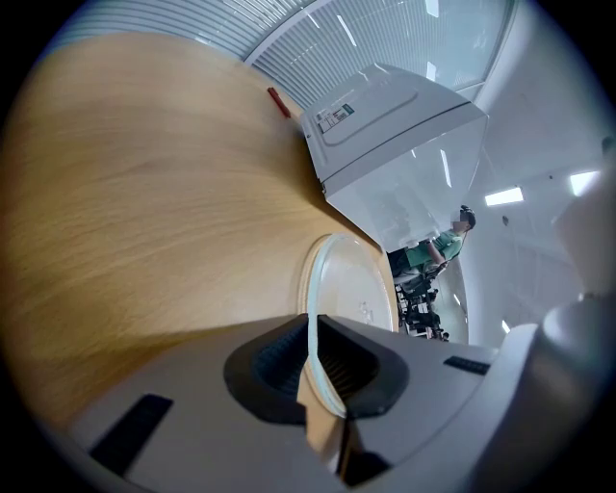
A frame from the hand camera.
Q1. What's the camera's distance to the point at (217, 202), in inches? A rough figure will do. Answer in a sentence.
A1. The camera sees the point at (217, 202) at a depth of 4 in.

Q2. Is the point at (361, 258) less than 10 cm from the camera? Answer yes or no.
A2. No

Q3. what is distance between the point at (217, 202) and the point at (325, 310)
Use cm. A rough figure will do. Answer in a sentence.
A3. The actual distance between the point at (217, 202) and the point at (325, 310) is close to 14 cm.

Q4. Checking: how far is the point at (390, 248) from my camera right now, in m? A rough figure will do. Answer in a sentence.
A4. Seen from the camera, the point at (390, 248) lies at a depth of 0.49 m.

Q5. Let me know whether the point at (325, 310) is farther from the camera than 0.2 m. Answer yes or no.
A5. No

